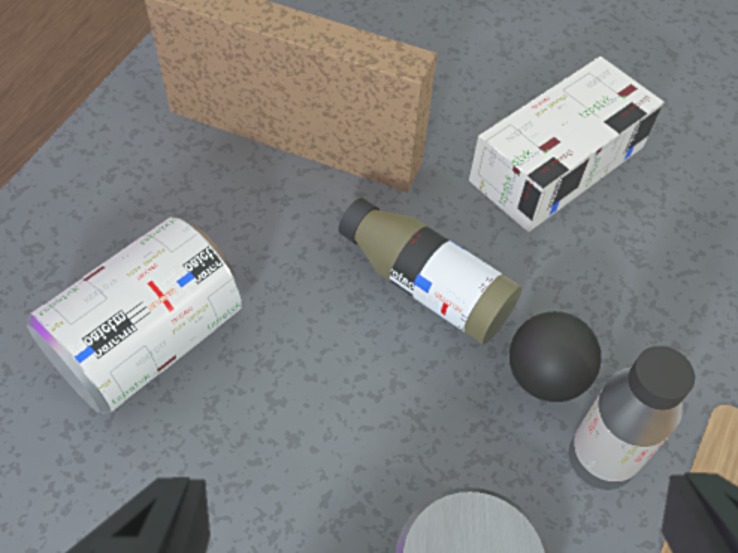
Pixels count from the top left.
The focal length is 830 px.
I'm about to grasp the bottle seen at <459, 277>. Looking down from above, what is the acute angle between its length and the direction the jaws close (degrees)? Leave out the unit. 39
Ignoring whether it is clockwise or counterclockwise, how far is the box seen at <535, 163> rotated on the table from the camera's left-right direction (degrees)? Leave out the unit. 41
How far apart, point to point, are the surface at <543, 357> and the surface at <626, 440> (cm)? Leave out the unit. 7.3
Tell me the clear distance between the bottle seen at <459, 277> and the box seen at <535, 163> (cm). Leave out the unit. 6.3
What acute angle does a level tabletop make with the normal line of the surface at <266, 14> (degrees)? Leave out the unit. 90
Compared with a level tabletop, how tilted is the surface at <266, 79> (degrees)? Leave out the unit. 90
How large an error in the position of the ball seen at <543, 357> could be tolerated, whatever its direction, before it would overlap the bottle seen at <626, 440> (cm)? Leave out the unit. 1.3
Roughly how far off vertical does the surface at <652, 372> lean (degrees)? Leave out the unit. 90
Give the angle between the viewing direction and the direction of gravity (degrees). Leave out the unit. 34
